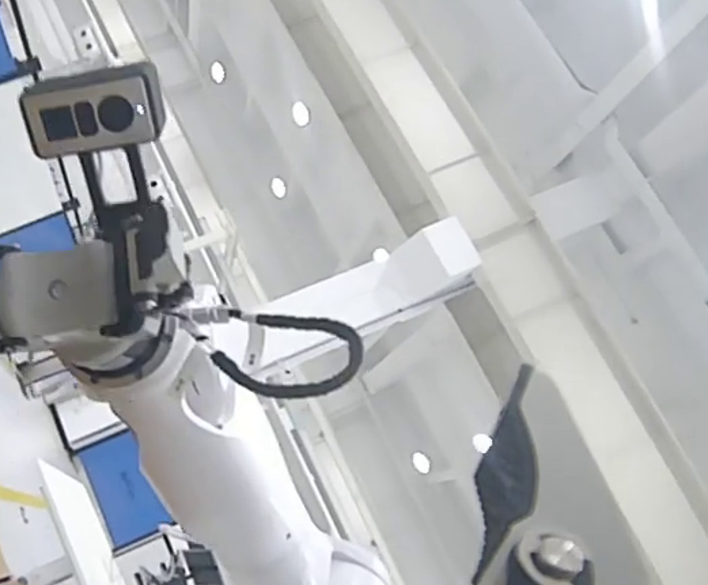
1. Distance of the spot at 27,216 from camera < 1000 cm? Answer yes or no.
yes
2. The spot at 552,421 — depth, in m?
0.112 m
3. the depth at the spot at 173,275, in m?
0.266 m
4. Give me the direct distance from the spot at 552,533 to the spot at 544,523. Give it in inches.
0.1 in
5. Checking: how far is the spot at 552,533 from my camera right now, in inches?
3.5 in
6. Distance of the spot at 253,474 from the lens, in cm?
45.2 cm
